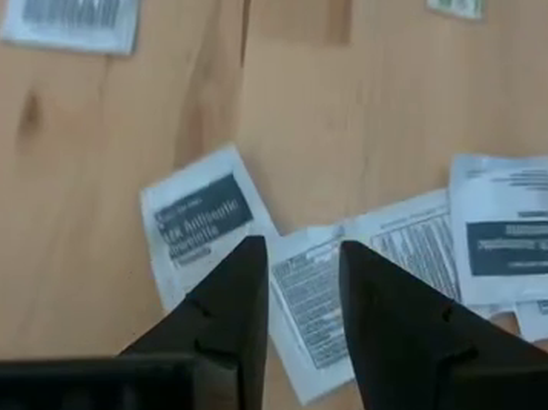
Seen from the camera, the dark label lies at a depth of seven inches.
